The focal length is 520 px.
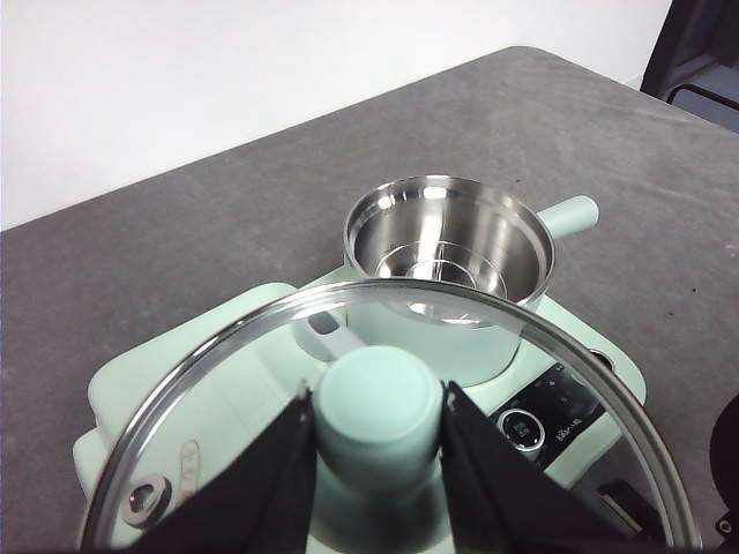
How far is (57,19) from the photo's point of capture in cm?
50.6

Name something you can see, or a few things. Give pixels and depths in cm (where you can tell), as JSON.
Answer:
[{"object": "small steamer", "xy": [445, 248], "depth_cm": 45.6}, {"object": "black control panel", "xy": [536, 423], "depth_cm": 35.7}, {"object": "glass lid", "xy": [231, 381]}]

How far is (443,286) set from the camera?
19.8 cm

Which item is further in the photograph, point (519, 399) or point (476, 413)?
point (519, 399)

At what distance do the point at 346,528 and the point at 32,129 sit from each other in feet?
1.95

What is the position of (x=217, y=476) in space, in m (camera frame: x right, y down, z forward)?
(-0.025, 0.032, 0.084)

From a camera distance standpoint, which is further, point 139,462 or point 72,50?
point 72,50

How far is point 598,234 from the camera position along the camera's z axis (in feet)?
2.04

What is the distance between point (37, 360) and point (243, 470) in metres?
0.47

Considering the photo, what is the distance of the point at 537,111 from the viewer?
82.2 centimetres

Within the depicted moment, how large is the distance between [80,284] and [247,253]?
0.17 meters

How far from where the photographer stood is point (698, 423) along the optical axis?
452 mm

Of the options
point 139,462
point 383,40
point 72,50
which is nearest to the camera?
point 139,462

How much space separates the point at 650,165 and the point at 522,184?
19.5cm

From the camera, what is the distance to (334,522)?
11.6cm

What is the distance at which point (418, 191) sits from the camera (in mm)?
441

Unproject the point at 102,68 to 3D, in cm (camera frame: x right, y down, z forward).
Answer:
(-29.1, -22.1, 55.6)

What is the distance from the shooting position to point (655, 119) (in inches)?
32.33
